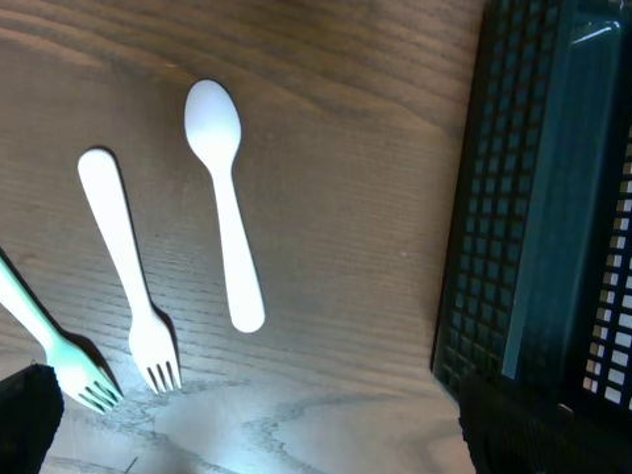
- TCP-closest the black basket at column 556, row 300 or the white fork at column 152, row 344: The white fork
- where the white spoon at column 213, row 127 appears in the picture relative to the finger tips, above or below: Above
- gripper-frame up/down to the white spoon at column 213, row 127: 0.018m up
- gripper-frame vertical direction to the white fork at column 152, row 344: Down
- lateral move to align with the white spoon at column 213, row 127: 0.024m left
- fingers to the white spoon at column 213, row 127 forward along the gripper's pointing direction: 0.195m
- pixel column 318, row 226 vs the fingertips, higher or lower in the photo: Higher
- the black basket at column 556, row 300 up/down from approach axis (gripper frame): 0.100m down
